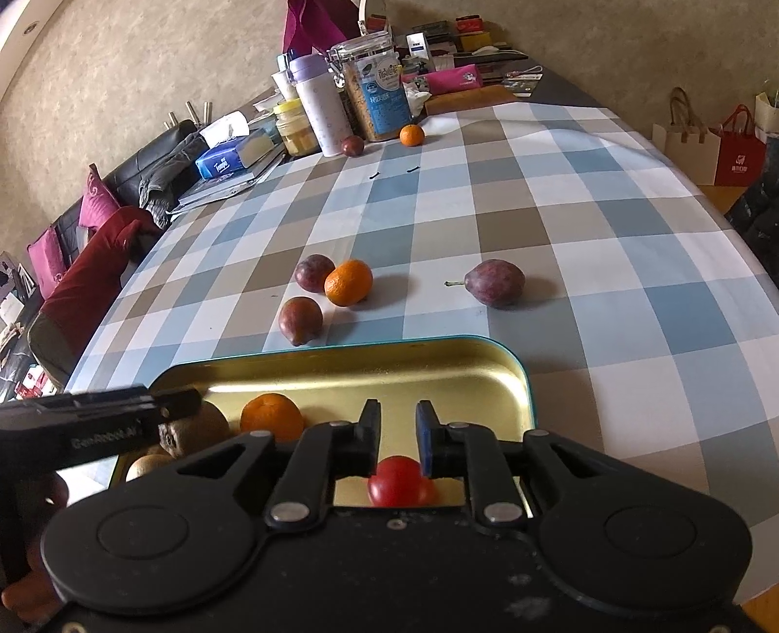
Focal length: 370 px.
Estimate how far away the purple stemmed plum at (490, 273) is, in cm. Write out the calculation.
True size: about 3.2 cm
Edges: (477, 300), (498, 259)
Size in pixels = sqrt((498 - 477)^2 + (300 - 259)^2) = 46 px
Depth = focal length * true size / size in pixels = 370 * 3.2 / 46 = 25.7 cm
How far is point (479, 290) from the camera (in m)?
0.247
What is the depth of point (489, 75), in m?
0.754
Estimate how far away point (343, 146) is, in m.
0.539
